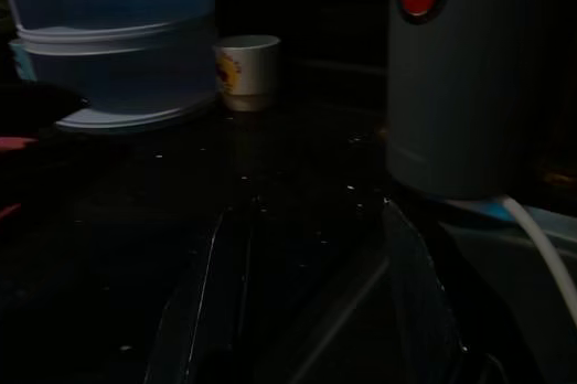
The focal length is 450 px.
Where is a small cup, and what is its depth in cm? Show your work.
Location: (247, 59)
Edge pixels: (217, 73), (277, 73)
Size in pixels = 277 - 217 = 60 px
Real size: about 7.1 cm
Depth = focal length * real size / size in pixels = 450 * 7.1 / 60 = 53.2 cm
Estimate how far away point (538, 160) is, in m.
0.361
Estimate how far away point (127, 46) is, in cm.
47.0
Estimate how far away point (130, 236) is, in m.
0.320
